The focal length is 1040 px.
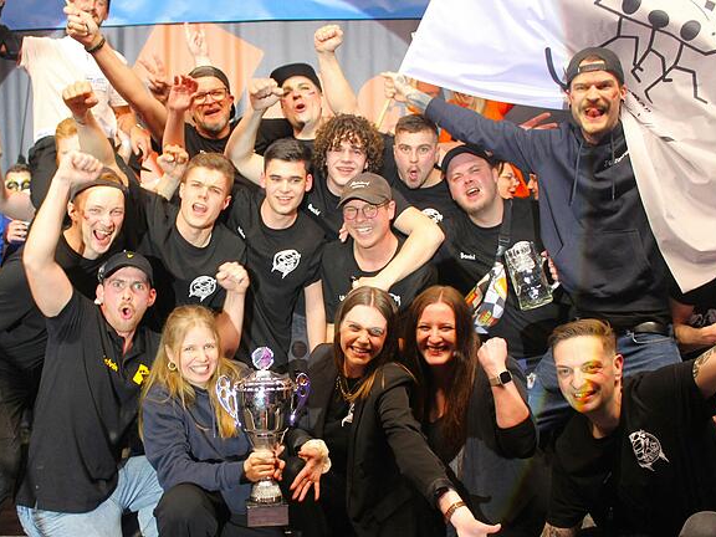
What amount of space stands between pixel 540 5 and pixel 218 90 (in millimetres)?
1785

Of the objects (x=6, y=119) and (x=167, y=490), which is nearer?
(x=167, y=490)

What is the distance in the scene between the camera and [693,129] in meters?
4.62

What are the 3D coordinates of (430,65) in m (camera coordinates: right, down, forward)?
(0.36, -1.02, 5.20)

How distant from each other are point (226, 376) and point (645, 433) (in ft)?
5.70

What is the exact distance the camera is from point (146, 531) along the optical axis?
4.51 meters

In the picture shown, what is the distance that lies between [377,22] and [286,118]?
2109mm

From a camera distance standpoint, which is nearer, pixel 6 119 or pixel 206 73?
pixel 206 73

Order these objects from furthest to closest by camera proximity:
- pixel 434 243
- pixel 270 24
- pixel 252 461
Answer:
pixel 270 24, pixel 434 243, pixel 252 461

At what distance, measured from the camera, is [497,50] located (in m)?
5.19

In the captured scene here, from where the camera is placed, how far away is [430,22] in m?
5.21

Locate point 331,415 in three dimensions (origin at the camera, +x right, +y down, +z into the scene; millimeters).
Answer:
(-118, 649, 4577)

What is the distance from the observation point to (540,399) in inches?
190

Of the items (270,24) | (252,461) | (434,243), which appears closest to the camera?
(252,461)

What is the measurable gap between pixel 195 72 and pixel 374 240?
160cm

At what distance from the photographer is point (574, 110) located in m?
4.66

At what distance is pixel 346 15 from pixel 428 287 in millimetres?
3472

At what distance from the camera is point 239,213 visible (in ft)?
17.3

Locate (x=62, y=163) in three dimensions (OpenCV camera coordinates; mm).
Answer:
(-1239, -441, 4336)

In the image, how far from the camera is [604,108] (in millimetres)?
4616

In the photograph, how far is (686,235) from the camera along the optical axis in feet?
14.8

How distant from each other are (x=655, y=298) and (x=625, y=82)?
100 centimetres

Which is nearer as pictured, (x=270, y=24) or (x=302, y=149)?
(x=302, y=149)
